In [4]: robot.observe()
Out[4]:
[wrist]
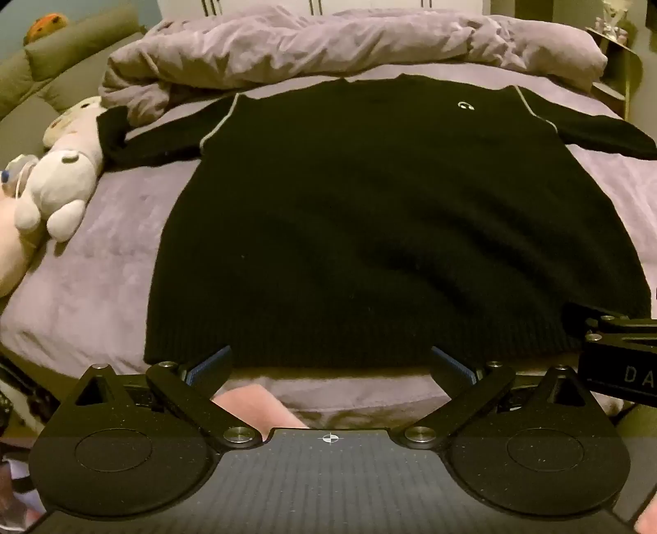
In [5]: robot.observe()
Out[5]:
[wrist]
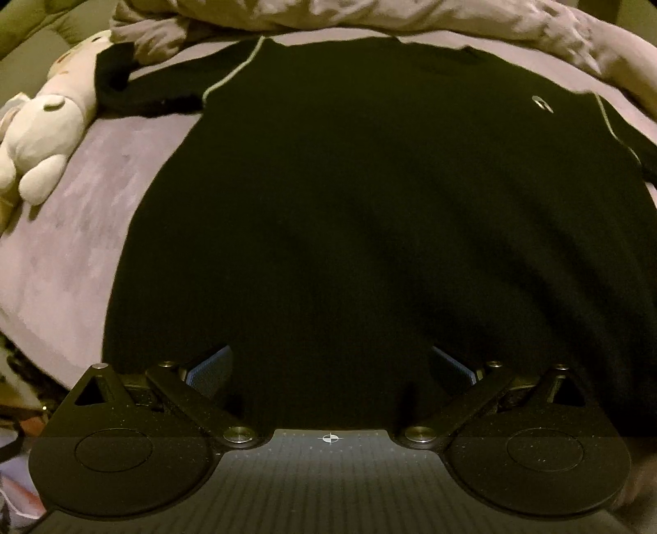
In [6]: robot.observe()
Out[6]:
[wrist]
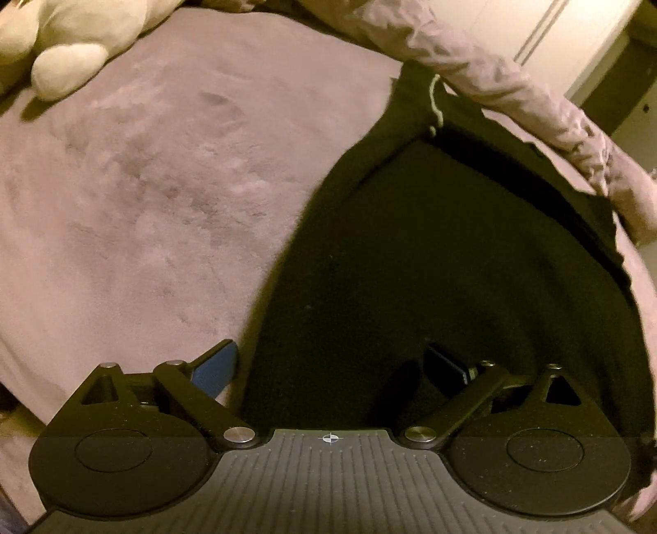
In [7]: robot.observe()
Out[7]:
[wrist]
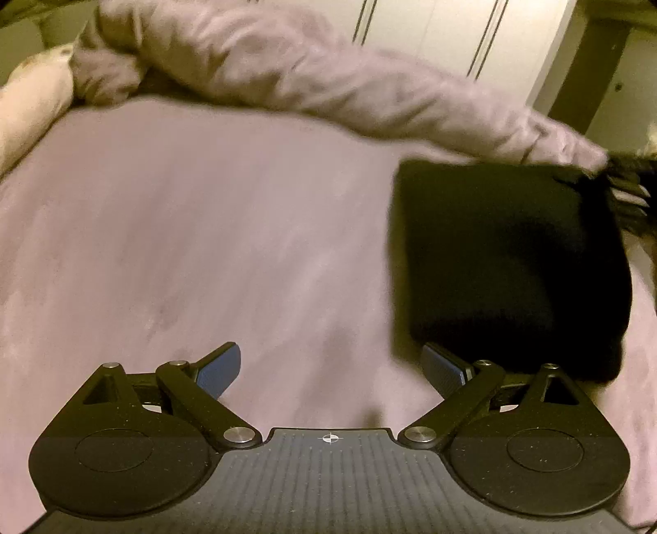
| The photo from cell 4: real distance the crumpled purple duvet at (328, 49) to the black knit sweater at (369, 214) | 59 cm |
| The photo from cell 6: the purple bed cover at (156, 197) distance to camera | 17 cm |
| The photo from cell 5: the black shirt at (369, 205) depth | 25 cm |
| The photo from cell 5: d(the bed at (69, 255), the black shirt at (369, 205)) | 34 cm |
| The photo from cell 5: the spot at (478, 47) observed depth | 46 cm |
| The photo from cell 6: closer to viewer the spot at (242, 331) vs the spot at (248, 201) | the spot at (242, 331) |
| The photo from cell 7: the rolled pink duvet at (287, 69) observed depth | 48 cm |
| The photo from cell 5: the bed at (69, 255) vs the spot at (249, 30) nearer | the bed at (69, 255) |
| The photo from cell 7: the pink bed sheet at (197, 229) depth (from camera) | 28 cm |
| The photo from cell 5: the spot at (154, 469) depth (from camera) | 4 cm |
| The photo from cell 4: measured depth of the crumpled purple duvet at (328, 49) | 64 cm |
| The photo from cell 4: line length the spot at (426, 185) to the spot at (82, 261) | 52 cm |
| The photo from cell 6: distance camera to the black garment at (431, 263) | 19 cm |
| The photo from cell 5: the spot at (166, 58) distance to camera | 52 cm |
